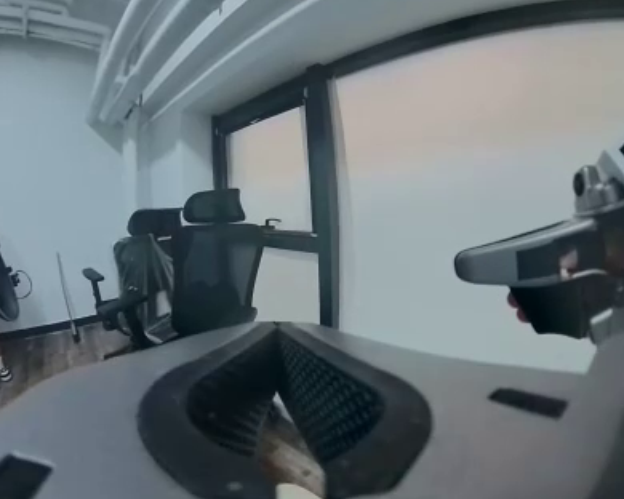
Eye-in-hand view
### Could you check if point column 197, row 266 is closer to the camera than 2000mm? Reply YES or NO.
YES

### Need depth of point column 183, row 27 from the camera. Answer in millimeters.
That's 723mm.

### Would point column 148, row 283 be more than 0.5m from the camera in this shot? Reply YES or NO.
YES

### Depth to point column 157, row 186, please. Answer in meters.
Approximately 1.704m.

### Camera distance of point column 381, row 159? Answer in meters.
I'd estimate 1.019m.

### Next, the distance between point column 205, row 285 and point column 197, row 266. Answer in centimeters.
Roughly 10.4cm.

